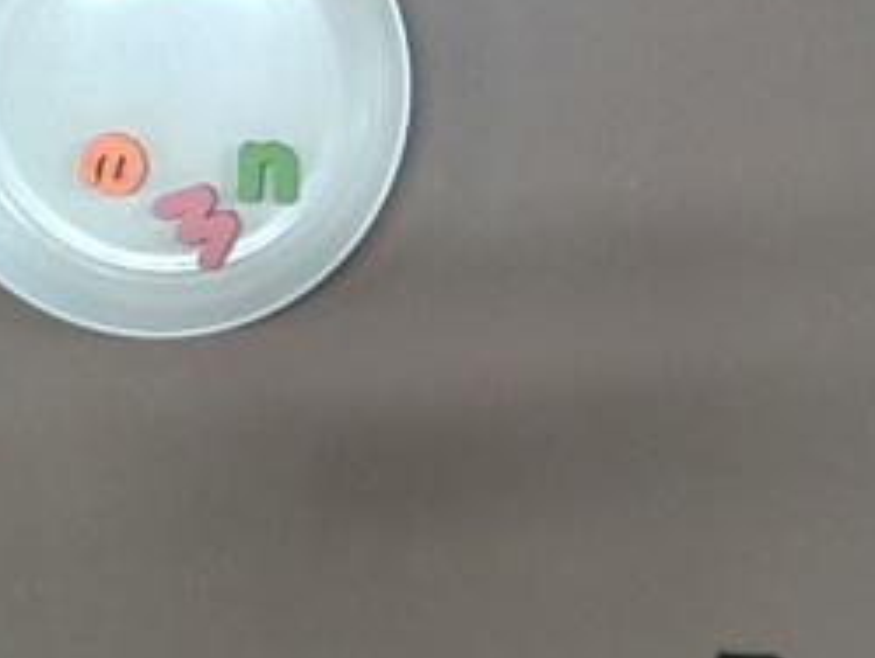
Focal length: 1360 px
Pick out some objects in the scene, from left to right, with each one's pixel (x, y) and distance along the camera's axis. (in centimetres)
orange button: [110, 162], 54.0 cm
green letter n: [260, 162], 54.1 cm

